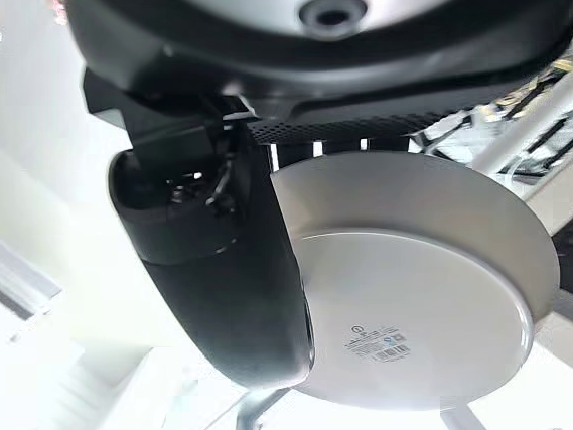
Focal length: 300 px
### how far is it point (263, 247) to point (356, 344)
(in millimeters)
87 millimeters

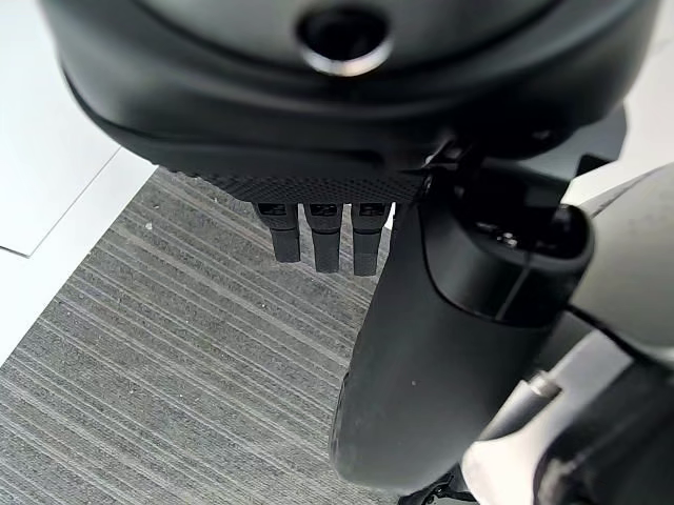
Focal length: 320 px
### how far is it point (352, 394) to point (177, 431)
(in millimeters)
553 millimeters

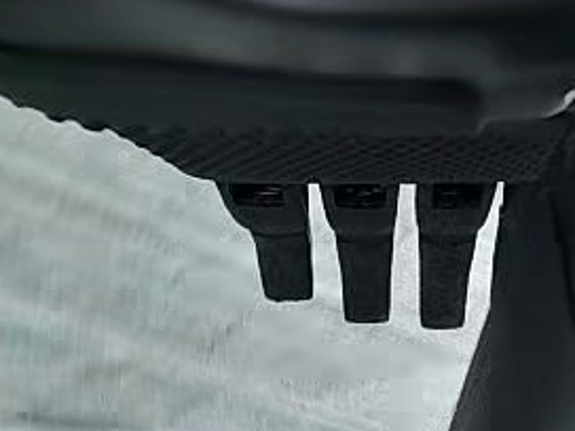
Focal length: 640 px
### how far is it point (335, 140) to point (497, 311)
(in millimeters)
27 millimeters

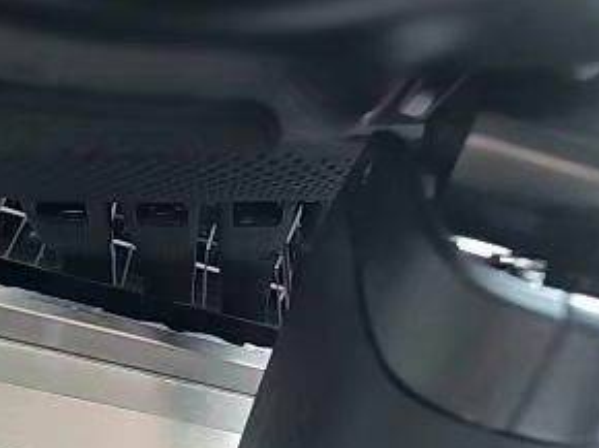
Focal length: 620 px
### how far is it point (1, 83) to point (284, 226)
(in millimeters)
68 millimeters

